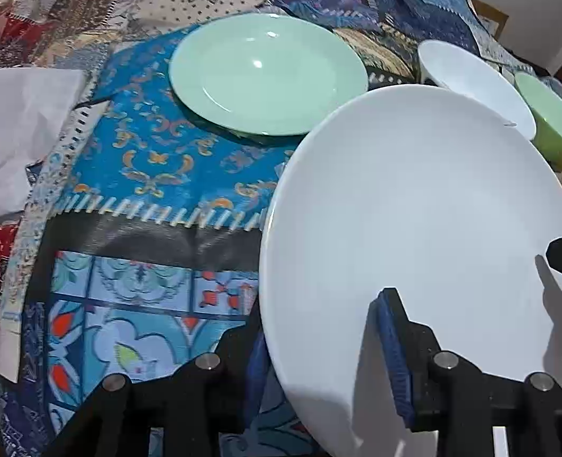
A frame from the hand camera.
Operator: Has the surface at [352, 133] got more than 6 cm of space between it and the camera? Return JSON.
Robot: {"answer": true}
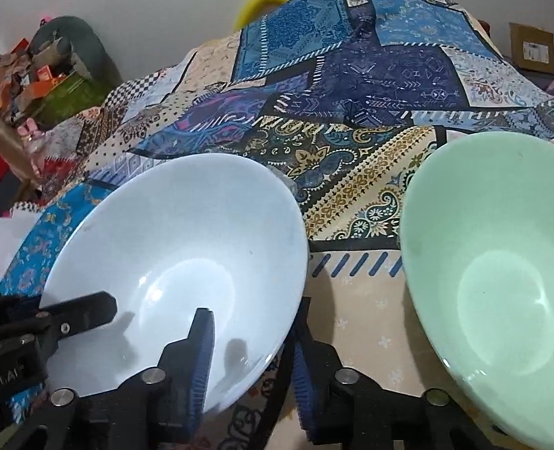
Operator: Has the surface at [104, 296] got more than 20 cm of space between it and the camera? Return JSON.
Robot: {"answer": false}
